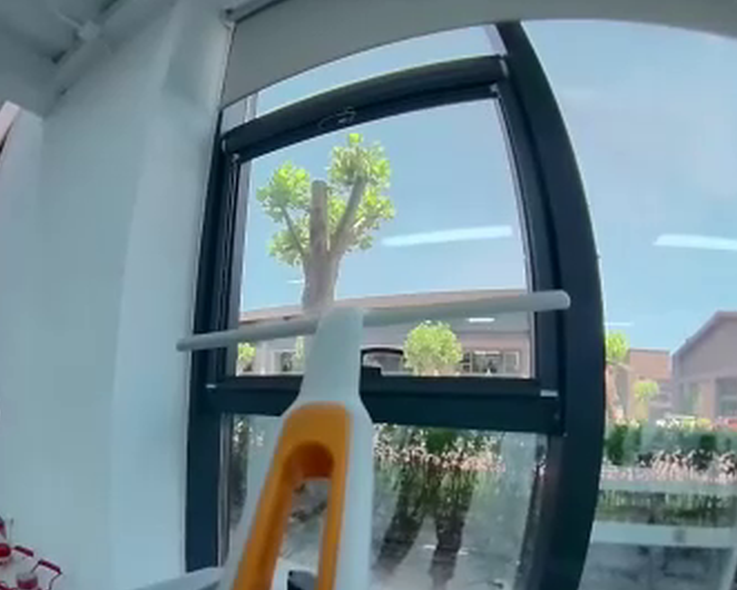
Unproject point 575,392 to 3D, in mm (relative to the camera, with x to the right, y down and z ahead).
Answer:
(380, 151, 581)

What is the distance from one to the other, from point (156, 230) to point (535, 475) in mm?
1059

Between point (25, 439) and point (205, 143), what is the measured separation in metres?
1.135

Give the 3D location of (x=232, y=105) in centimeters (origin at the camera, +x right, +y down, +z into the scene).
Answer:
(-42.6, -68.5, 112.3)

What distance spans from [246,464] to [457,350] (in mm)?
626

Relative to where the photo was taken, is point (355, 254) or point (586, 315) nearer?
point (586, 315)

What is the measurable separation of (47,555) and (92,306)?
78.4cm

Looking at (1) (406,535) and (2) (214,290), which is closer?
(1) (406,535)

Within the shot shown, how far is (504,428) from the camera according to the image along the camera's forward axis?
0.630 meters

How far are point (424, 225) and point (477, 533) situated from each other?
0.707 m

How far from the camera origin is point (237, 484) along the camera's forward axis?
792mm

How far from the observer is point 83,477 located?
20.85 inches

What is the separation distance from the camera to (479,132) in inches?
35.35

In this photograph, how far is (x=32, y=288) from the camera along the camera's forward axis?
822mm

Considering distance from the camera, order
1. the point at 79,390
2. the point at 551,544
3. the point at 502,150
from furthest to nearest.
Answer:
the point at 502,150 → the point at 79,390 → the point at 551,544

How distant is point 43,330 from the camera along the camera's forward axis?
728 mm

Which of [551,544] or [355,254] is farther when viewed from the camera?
[355,254]

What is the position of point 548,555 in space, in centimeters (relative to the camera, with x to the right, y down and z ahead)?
(37.3, 44.4, 50.4)

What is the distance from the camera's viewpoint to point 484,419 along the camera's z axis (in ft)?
2.115

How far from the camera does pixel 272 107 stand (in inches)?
43.04

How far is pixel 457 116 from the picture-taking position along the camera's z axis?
0.927 m

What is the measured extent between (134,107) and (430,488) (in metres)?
1.305

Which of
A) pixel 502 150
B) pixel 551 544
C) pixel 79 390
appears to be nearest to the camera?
pixel 551 544
